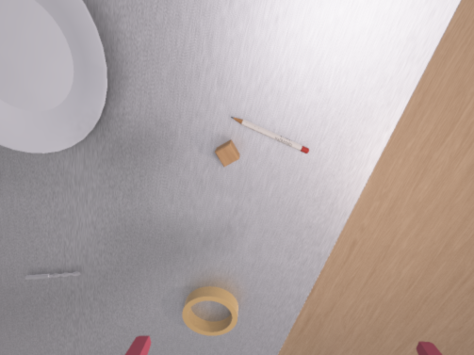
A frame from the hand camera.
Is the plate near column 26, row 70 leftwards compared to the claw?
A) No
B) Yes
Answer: B) Yes
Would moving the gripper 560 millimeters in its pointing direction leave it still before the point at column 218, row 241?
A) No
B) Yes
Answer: A) No
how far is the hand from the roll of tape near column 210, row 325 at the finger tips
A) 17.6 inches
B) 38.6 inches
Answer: A) 17.6 inches
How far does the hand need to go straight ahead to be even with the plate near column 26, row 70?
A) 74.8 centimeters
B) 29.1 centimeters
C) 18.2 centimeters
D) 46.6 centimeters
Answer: B) 29.1 centimeters
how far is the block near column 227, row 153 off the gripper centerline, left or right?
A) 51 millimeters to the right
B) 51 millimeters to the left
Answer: B) 51 millimeters to the left
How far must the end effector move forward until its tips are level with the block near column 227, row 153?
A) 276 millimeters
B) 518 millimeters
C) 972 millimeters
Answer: A) 276 millimeters
